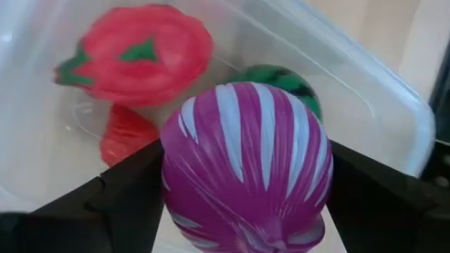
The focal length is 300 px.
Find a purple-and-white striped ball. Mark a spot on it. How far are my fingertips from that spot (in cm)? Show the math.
Where the fingertips would meet: pixel (246, 154), depth: about 11.0 cm
Purple-and-white striped ball: pixel (247, 169), depth: about 7.9 cm
Forward = object depth - fingertip depth = 7.9 - 11.0 = -3.1 cm
Right of the fingertips: about -0.2 cm
Down from the fingertips: about -0.1 cm
Total distance = sqrt(forward^2 + right^2 + down^2) = sqrt((-3.1)^2 + (-0.2)^2 + (-0.1)^2) = 3.1 cm
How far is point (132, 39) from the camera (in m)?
0.129
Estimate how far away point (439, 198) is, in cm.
6.2
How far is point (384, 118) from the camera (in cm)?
23.9
